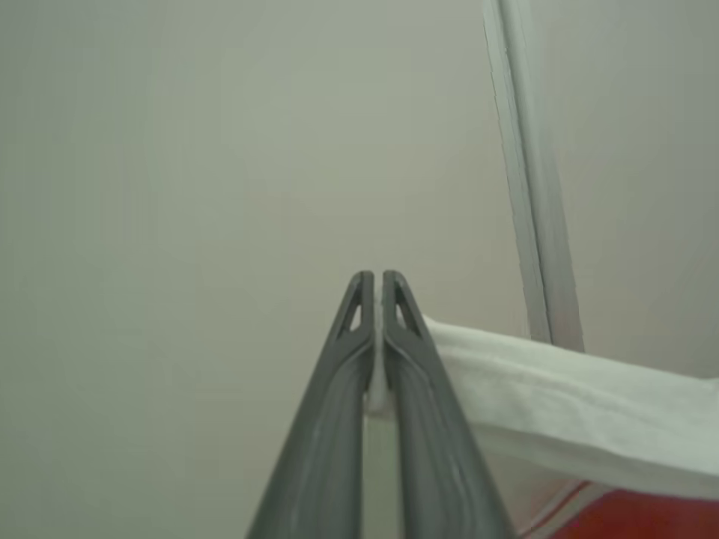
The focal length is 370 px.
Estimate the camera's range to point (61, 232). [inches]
16.0 inches
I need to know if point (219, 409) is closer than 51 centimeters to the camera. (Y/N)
Y
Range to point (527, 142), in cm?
46.1 centimeters
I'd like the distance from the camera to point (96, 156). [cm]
42.1 centimeters
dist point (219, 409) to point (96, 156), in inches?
12.3 inches
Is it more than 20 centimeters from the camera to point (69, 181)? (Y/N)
Y
